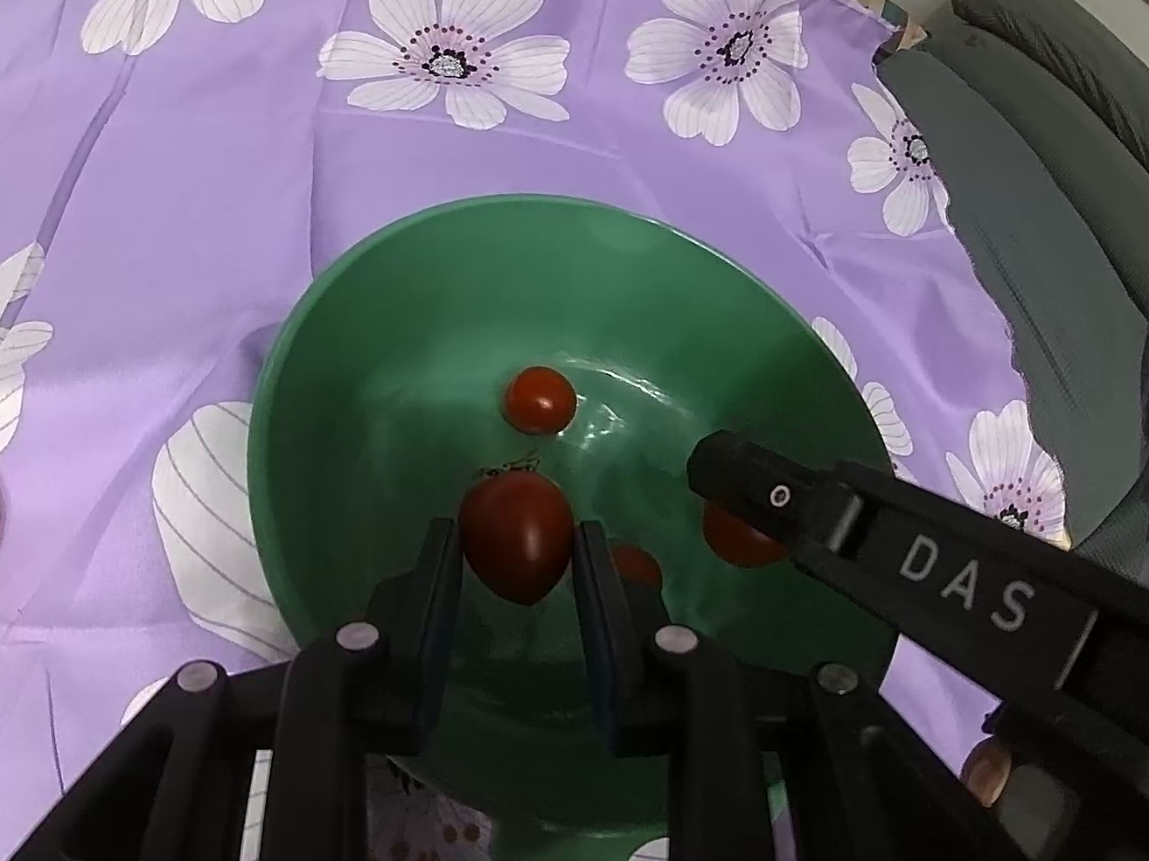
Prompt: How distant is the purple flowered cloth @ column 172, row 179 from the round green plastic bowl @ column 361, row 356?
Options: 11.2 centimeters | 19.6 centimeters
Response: 19.6 centimeters

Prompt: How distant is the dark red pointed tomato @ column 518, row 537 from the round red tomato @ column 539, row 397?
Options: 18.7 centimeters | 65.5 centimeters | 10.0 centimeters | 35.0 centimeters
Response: 10.0 centimeters

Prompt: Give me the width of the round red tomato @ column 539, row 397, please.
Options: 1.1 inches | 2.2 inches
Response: 1.1 inches

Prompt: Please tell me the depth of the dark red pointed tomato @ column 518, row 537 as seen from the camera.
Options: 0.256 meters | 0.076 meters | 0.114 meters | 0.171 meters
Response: 0.114 meters

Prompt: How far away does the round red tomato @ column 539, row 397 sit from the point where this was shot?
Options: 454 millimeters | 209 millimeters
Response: 209 millimeters

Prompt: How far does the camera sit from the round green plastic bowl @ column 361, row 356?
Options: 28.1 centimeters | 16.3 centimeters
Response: 16.3 centimeters

